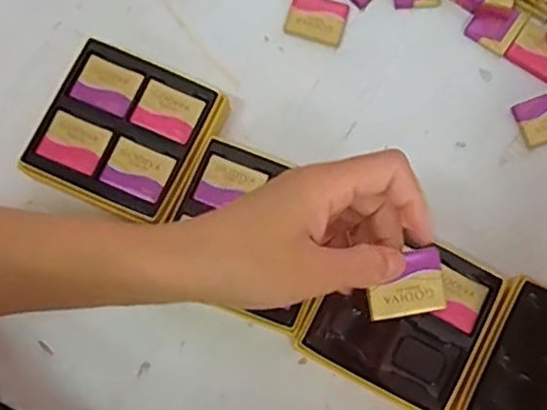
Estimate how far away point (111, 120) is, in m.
0.384
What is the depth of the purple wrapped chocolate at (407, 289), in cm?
31.5
